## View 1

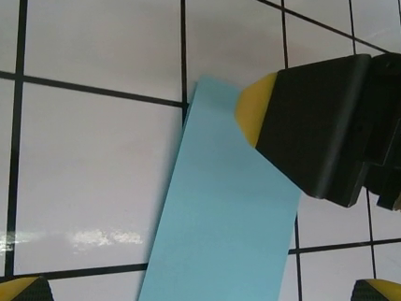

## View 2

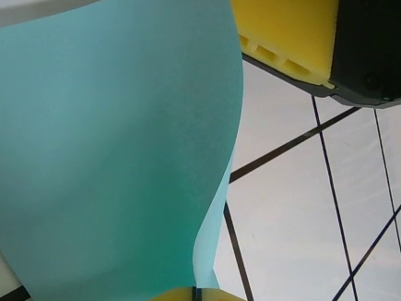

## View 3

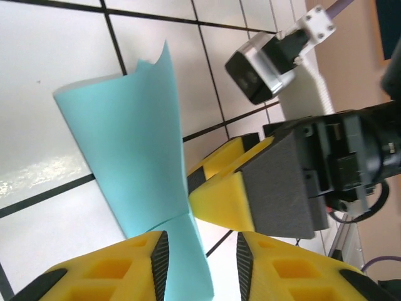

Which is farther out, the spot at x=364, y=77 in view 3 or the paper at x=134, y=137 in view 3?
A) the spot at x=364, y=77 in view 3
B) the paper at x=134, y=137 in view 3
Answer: A
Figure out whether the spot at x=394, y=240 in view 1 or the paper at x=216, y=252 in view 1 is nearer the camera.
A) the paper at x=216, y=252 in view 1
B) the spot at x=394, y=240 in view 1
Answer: A
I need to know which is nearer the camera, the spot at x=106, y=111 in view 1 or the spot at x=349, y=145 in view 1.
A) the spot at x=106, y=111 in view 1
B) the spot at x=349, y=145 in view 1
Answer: B
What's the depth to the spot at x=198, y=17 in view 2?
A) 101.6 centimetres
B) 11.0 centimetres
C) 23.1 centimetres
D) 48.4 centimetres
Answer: B
